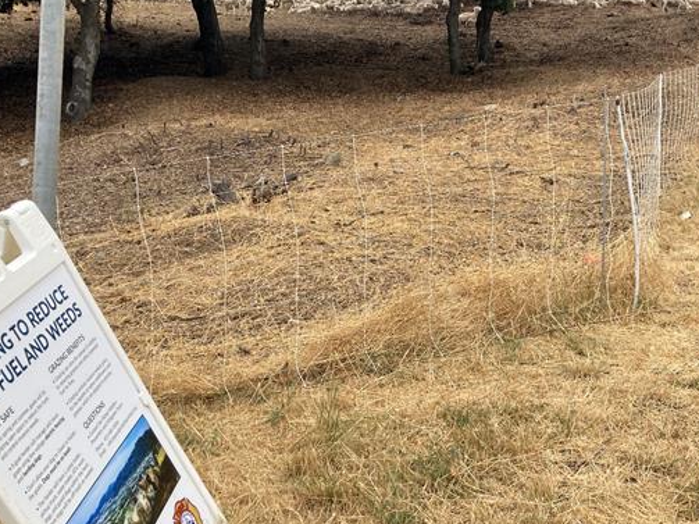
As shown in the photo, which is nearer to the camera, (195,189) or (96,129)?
(195,189)

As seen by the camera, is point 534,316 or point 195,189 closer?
point 534,316

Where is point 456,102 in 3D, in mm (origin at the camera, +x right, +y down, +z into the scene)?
(1801, -2684, 15464)

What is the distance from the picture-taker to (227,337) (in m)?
5.28

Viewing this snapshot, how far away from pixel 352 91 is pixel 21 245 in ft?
49.7

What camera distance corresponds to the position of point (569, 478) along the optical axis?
12.0 feet

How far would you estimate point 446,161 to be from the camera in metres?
9.73

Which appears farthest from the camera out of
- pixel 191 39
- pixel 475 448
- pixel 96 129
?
pixel 191 39

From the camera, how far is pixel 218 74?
1890cm

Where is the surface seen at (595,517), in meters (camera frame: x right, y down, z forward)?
(0.91, 0.95, 3.35)

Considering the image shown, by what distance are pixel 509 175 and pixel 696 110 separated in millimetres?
4188

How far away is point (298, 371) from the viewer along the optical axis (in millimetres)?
4780

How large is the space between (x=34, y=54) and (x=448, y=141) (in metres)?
14.1

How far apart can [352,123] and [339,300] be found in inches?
346

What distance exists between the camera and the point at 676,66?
1711 cm

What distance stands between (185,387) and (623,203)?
4378 mm

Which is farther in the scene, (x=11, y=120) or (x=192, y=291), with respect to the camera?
(x=11, y=120)

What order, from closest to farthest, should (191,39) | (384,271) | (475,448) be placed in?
(475,448)
(384,271)
(191,39)

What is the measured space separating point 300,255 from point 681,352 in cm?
277

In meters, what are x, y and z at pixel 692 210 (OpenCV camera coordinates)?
(2.91, -0.44, 7.63)

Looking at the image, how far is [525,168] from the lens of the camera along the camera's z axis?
9.20 meters

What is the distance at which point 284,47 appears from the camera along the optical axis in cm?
2217

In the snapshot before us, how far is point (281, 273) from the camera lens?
6252 millimetres
